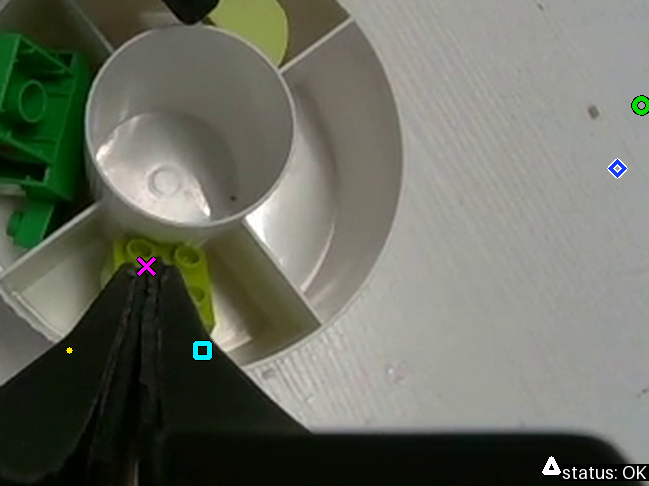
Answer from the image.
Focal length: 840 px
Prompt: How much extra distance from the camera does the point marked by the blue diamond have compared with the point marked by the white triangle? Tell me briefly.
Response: by 379 mm

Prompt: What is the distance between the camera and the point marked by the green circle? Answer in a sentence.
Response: That's 423 mm.

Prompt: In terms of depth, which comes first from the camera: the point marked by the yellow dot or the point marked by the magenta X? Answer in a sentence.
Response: The point marked by the yellow dot is closer.

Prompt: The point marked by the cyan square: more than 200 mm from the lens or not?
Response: No

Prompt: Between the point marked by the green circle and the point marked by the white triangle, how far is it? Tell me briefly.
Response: Estimated: 418 mm.

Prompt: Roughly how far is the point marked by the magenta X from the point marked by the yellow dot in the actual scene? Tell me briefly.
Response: Looks like 166 mm.

